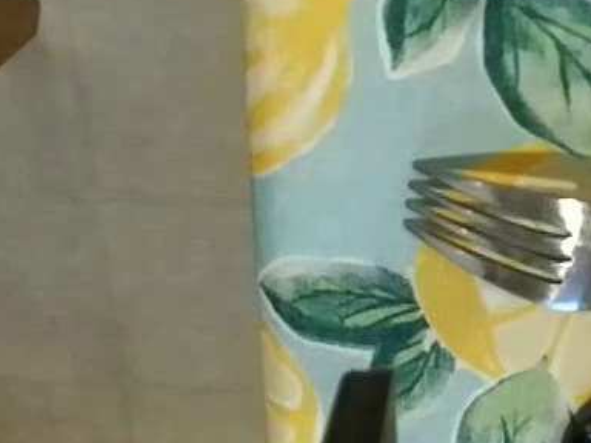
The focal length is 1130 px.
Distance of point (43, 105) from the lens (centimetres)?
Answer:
114.3 cm.
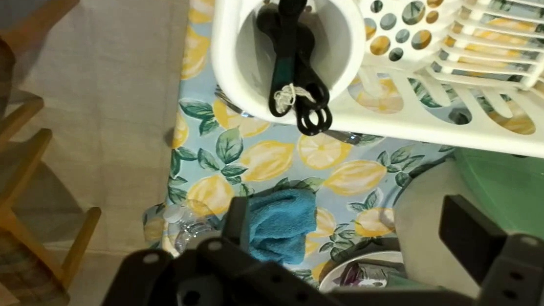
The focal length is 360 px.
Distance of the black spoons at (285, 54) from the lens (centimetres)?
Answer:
32.7 cm.
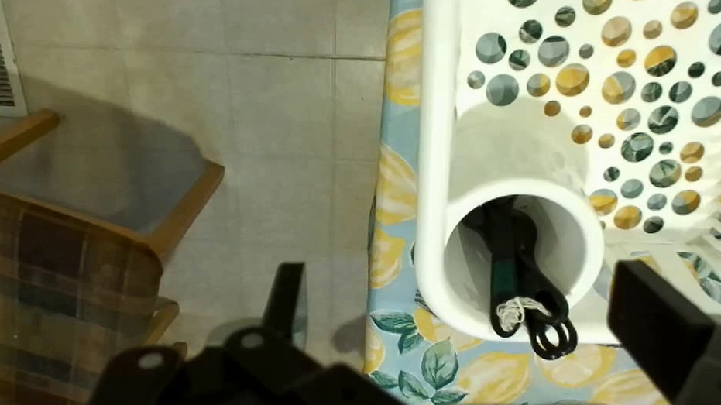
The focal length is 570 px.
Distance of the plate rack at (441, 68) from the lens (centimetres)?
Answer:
31.8 cm.
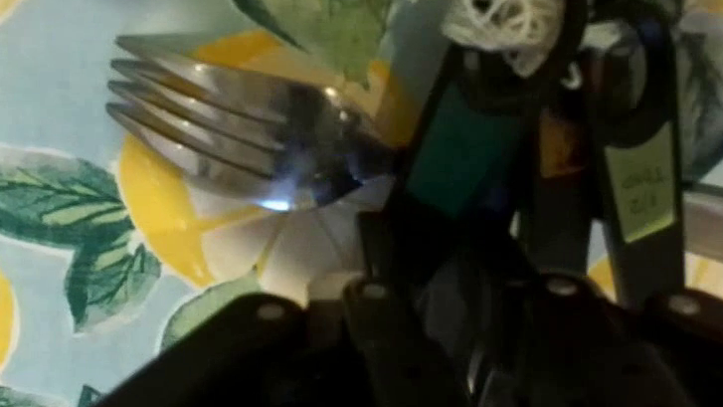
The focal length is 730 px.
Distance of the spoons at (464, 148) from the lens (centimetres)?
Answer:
15.2 cm.
